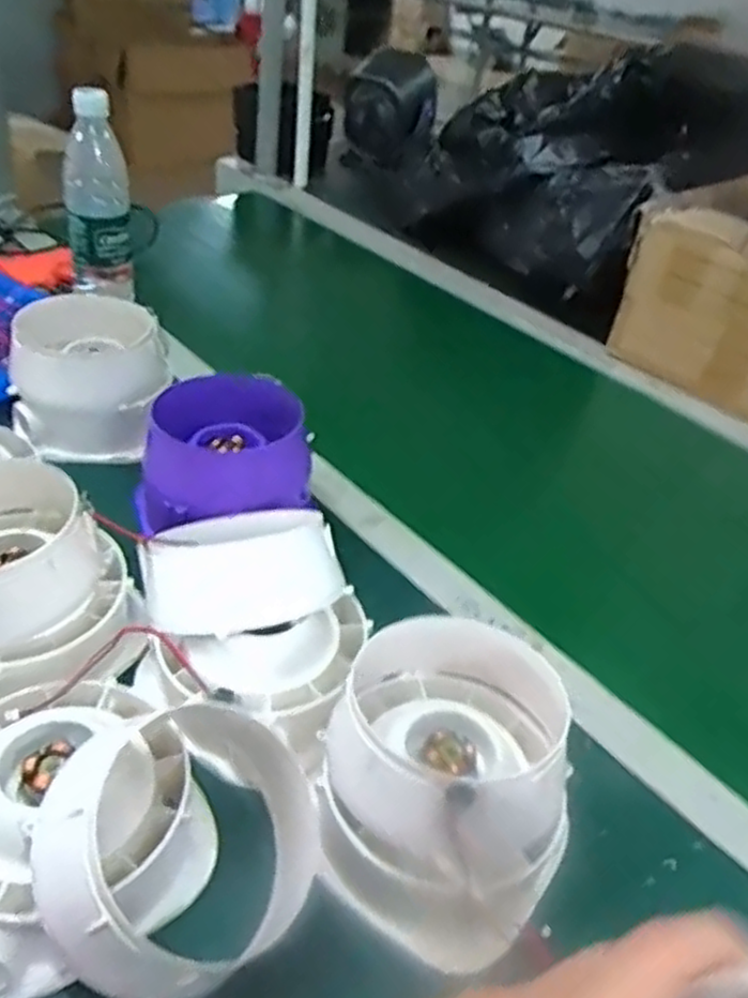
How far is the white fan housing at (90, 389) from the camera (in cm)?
70.2
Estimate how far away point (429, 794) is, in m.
0.375
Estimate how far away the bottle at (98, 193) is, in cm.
85.7
